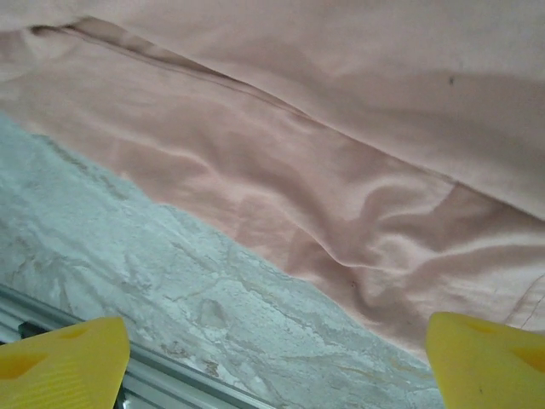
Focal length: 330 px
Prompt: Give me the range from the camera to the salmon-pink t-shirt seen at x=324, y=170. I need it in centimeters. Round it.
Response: around 19 centimeters

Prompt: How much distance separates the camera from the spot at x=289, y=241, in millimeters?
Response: around 222 millimeters

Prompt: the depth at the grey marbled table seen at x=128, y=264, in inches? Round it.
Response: around 13 inches

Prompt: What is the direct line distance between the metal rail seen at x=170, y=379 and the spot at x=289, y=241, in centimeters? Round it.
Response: around 24 centimeters

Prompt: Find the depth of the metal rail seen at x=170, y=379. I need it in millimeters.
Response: around 349 millimeters

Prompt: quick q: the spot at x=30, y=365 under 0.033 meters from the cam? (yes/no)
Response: no

